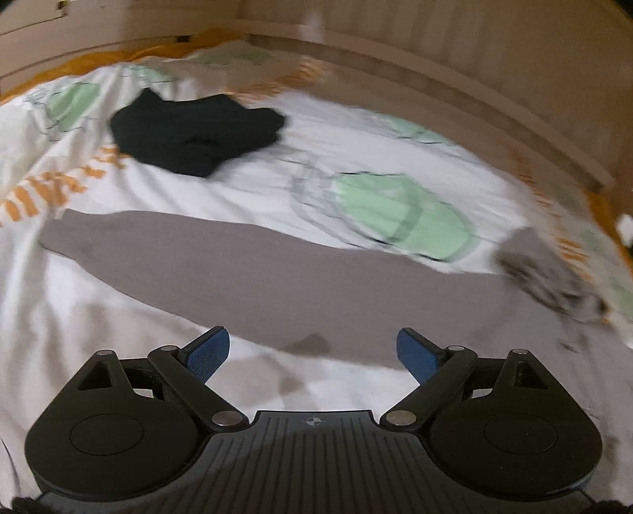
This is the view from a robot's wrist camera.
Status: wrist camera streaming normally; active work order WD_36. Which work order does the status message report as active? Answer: The active work order is WD_36.
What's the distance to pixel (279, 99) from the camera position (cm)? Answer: 66.0 cm
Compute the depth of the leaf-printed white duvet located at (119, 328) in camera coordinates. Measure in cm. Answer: 17.4 cm
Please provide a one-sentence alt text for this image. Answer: A gripper faces a bed on which dark and grey fabric items lie over patterned bedding.
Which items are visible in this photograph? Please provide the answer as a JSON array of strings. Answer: ["black folded fabric item", "grey garment", "patterned white bedding", "two-fingered gripper"]
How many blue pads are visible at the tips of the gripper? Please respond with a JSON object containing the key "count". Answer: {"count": 2}
